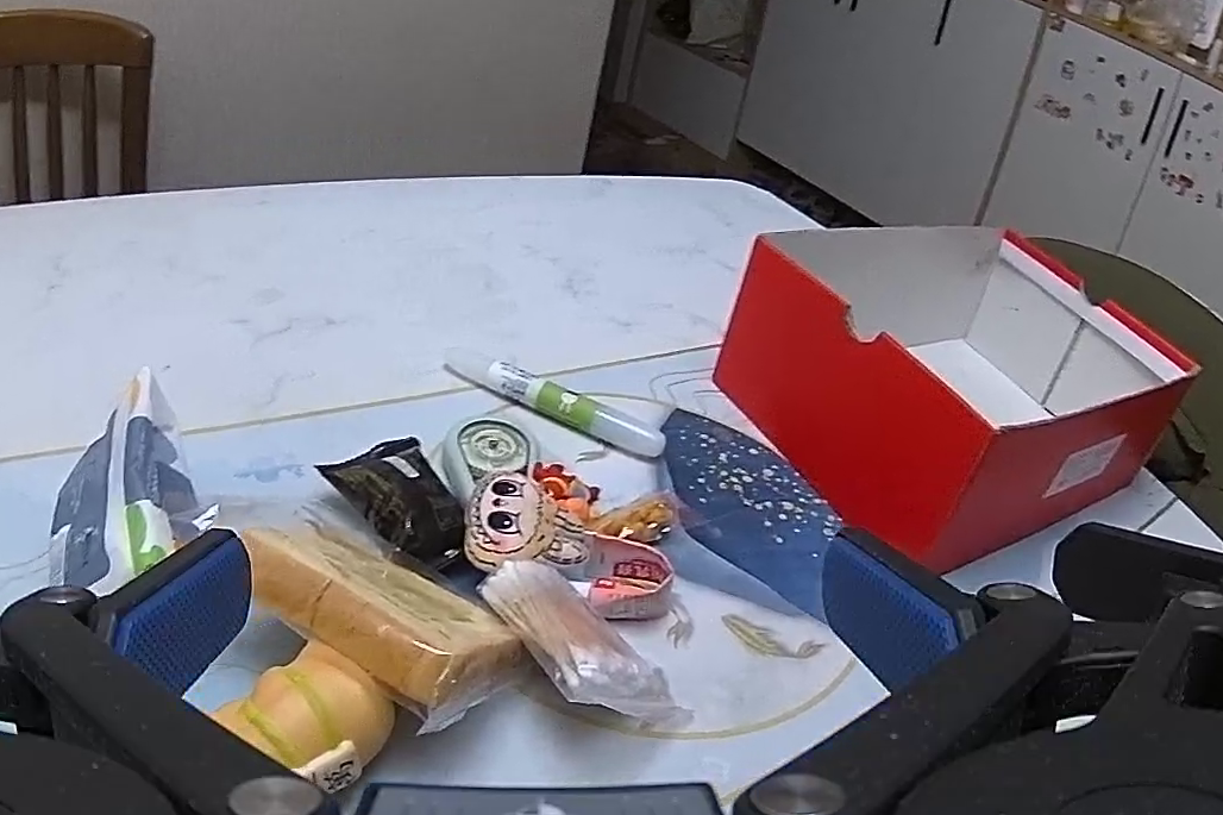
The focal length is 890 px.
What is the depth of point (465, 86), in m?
1.504
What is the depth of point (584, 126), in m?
1.680
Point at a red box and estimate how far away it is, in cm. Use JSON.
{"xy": [907, 382], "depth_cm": 43.4}
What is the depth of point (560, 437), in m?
0.507
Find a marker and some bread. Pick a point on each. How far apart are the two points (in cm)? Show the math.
Marker: pixel (570, 409), depth ≈ 50.8 cm
Bread: pixel (438, 651), depth ≈ 29.0 cm
Gap in the image plane ≈ 8.2 cm
Depth gap = 50.8 - 29.0 = 21.8 cm
Straight-line distance = √(gap in the image plane² + depth gap²) = √(8.2² + 21.8²) = 23.3 cm
